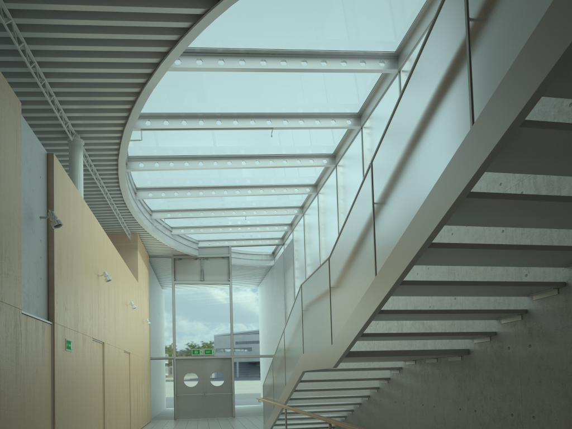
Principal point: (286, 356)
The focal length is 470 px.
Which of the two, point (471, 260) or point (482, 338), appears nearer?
point (471, 260)

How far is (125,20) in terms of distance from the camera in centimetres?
522

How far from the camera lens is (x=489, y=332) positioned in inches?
191

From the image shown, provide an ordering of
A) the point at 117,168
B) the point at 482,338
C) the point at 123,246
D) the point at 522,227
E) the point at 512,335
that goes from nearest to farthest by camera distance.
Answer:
1. the point at 522,227
2. the point at 512,335
3. the point at 482,338
4. the point at 117,168
5. the point at 123,246

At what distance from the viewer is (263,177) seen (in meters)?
11.4

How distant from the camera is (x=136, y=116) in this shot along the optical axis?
7127 mm

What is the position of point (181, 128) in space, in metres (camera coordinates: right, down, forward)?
(-1.81, -3.96, 8.22)

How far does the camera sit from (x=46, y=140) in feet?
25.2

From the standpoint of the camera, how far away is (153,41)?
224 inches

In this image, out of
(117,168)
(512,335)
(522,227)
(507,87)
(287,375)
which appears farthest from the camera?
(117,168)

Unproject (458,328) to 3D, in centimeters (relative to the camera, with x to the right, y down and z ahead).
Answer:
(203, -33, 559)

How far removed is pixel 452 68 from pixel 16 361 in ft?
14.0

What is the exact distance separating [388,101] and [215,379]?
11.0m

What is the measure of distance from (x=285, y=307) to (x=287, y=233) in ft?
8.36

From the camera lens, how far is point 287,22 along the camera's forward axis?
6.18 metres

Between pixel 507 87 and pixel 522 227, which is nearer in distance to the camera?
pixel 507 87

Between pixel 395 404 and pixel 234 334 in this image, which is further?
pixel 234 334

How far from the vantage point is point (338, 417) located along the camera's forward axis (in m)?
9.97

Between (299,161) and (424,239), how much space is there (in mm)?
8462

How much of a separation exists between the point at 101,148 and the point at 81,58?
259 cm

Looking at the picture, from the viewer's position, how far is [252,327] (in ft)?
55.3

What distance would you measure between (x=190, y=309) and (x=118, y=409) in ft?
23.9

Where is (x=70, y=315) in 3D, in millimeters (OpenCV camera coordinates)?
(-2884, -545, 6355)
